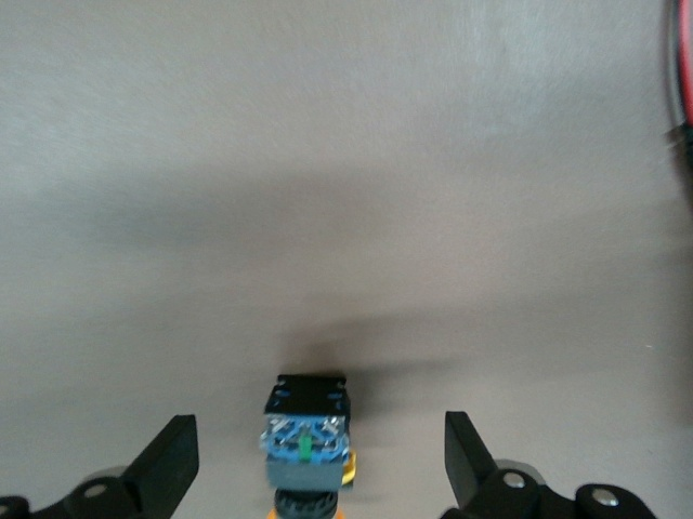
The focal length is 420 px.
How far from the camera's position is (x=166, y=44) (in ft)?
0.495

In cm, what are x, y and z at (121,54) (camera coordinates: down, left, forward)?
(-7.7, 8.3, 15.2)

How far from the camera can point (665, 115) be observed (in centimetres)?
15.7

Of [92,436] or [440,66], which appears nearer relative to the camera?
[440,66]

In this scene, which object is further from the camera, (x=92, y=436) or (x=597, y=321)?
(x=92, y=436)

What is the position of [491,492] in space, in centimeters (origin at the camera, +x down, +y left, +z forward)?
(5.5, -3.4, 10.0)

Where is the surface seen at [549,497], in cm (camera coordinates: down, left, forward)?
(5.8, -4.9, 10.2)

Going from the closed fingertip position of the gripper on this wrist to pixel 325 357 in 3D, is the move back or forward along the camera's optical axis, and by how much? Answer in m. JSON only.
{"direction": "forward", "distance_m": 0.029}

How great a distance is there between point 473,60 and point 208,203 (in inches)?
4.54

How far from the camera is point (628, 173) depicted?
0.538 ft

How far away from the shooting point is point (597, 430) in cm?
20.3

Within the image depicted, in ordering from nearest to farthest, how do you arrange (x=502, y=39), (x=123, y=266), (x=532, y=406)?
(x=502, y=39) < (x=123, y=266) < (x=532, y=406)

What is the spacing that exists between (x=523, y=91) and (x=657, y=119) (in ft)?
0.173

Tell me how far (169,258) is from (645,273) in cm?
20.3

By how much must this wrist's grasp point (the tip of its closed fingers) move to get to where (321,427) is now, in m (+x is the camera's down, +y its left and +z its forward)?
(0.006, 0.002, 0.011)

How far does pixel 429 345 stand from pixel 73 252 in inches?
6.29

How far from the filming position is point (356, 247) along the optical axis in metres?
0.175

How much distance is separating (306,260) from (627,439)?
180 mm

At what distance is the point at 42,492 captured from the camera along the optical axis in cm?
21.9

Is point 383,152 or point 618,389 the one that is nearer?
point 383,152

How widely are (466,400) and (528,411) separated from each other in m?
0.031

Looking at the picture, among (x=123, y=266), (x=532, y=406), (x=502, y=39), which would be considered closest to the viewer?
(x=502, y=39)

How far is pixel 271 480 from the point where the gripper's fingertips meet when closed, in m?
0.045

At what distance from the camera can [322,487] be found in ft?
0.603

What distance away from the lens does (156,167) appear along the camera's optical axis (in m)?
0.165

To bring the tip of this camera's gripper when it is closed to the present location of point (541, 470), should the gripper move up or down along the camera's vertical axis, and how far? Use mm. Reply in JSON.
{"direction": "down", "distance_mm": 43}

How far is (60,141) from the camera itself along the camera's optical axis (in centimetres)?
16.2
